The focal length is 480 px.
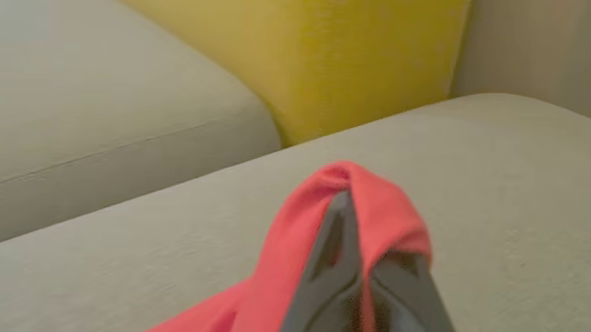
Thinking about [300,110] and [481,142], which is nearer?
[481,142]

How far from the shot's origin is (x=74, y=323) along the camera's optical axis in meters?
0.28

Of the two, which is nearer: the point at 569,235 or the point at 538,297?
the point at 538,297

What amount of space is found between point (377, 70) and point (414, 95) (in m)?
0.11

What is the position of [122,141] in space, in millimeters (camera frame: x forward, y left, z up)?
(540, 183, 27)

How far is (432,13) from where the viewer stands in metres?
0.65

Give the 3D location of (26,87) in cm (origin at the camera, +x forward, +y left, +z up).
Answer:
(57.6, 29.9, 8.9)

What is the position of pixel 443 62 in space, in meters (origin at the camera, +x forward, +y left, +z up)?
(0.728, -0.232, 0.165)

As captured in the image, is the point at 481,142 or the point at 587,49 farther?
the point at 587,49

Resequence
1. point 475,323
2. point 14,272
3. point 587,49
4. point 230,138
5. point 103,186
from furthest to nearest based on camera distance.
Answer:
point 587,49 > point 230,138 > point 103,186 > point 14,272 > point 475,323

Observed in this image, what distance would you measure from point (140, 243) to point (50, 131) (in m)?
0.25

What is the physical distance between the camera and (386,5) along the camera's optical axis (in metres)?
0.60

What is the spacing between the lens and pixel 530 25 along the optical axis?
2.189ft

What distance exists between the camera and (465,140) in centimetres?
48.5

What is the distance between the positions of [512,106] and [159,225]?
0.46m

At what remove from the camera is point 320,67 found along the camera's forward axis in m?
0.62

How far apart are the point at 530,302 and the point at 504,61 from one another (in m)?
0.53

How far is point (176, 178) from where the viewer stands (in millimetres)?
568

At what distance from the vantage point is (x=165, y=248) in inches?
13.23

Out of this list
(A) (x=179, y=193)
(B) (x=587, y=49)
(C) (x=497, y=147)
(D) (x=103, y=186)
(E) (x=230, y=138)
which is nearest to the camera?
(A) (x=179, y=193)

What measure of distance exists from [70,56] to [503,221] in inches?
22.82

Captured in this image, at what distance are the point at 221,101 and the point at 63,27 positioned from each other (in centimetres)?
30.8

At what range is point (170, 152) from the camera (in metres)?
0.56
